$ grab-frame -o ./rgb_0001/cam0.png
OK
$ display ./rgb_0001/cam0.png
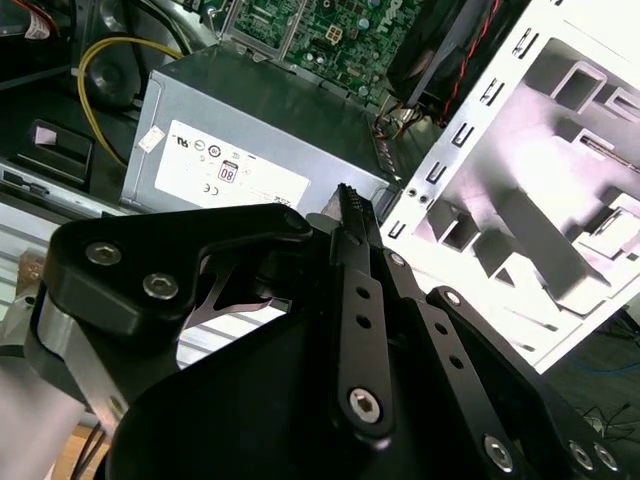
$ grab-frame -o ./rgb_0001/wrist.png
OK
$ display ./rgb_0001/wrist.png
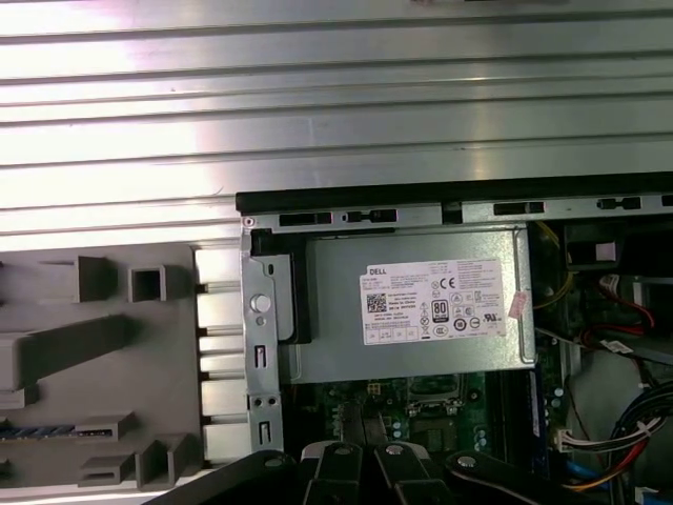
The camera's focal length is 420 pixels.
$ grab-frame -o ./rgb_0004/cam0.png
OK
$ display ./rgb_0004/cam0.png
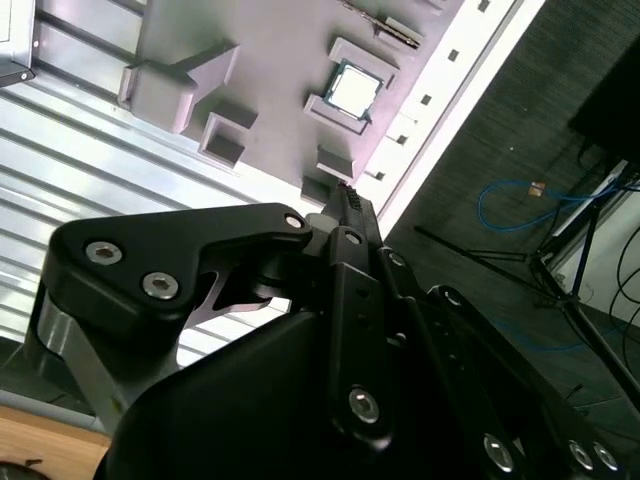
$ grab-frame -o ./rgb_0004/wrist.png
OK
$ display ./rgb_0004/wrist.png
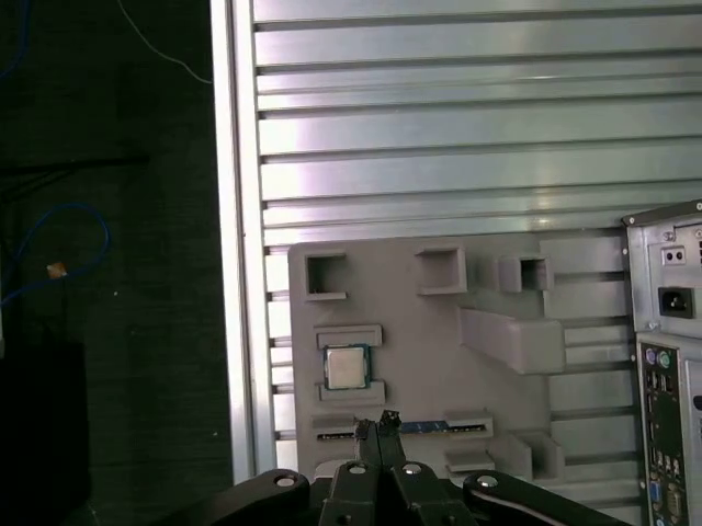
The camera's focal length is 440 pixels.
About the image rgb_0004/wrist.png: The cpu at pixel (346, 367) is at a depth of 358mm.
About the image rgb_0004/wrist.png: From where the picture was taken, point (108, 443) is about 1203mm away.
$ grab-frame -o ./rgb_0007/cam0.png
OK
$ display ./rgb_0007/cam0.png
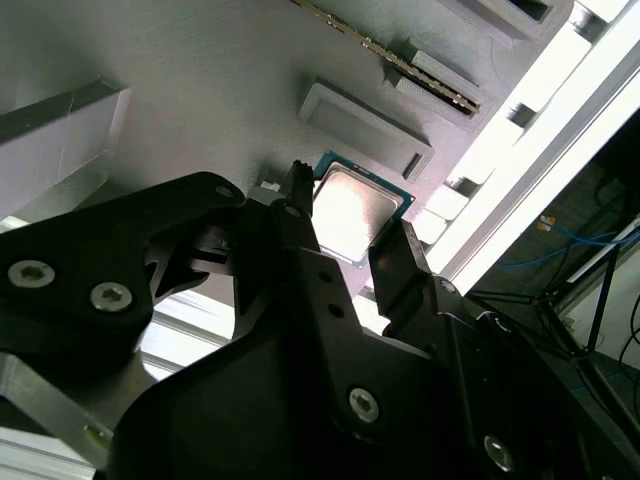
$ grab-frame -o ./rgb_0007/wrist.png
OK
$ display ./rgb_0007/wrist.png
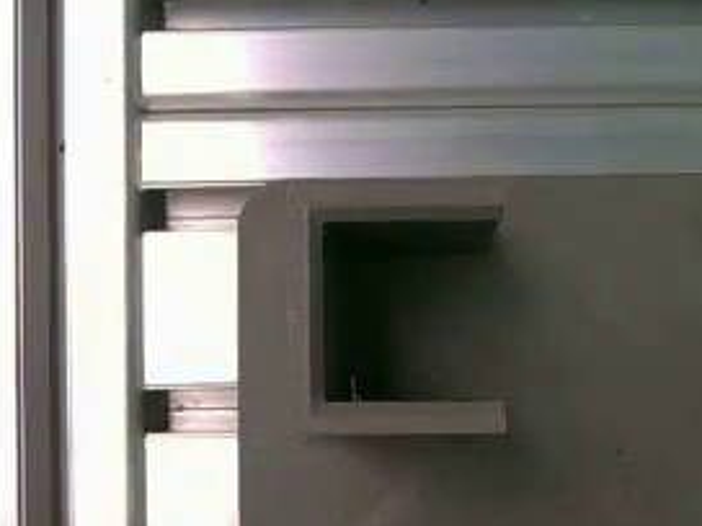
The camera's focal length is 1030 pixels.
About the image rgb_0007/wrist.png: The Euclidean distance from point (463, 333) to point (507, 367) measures 11mm.
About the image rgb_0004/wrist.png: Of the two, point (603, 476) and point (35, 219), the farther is point (35, 219).
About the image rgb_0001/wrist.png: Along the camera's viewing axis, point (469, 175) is 389mm out.
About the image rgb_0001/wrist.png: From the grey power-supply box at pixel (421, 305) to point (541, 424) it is 201mm.
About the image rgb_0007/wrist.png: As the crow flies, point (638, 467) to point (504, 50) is 87mm.
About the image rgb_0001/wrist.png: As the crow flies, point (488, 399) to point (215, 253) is 277mm.
